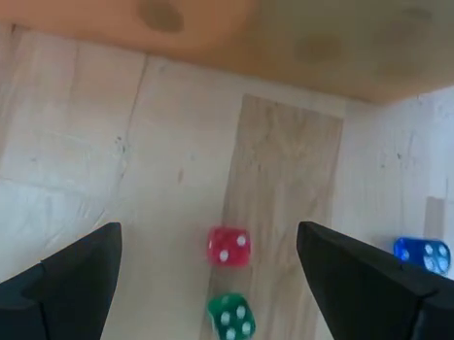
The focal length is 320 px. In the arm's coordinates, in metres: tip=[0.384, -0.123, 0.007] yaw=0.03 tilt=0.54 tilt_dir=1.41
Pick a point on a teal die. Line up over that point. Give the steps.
Teal die: at (229, 312)
Going straight down, the gripper lands at: (212, 233)
Gap right in the picture ≈ 0.005 m
Gap up in the picture ≈ -0.027 m
Picture right, in the arm's axes = (cos(yaw), sin(yaw)) = (cos(0.03), sin(0.03)) = (1.000, 0.030)
Picture up, in the arm's axes = (-sin(yaw), cos(yaw)) = (-0.030, 1.000)
Move = gap right * picture right + gap up * picture up = 0.005 * (1.000, 0.030) + (-0.027) * (-0.030, 1.000) = (0.006, -0.027) m
Goal = tip + move = (0.384, -0.123) + (0.006, -0.027) = (0.390, -0.150) m
Distance to move = sqrt(0.006^2 + (-0.027)^2) = 0.028 m
Lined up to begin with (within 0.02 m)? 0.028 >= 0.02, so no
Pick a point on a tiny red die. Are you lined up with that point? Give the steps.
Tiny red die: at (227, 238)
Going straight down, the gripper lands at: (212, 233)
Gap right in the picture ≈ 0.005 m
Gap up in the picture ≈ -0.002 m
Picture right, in the arm's axes = (cos(yaw), sin(yaw)) = (cos(0.03), sin(0.03)) = (1.000, 0.030)
Picture up, in the arm's axes = (-sin(yaw), cos(yaw)) = (-0.030, 1.000)
Move = gap right * picture right + gap up * picture up = 0.005 * (1.000, 0.030) + (-0.002) * (-0.030, 1.000) = (0.005, -0.002) m
Goal = tip + move = (0.384, -0.123) + (0.005, -0.002) = (0.389, -0.125) m
Distance to move = sqrt(0.005^2 + (-0.002)^2) = 0.005 m
Lined up (within 0.02 m)? 0.005 < 0.02, so yes
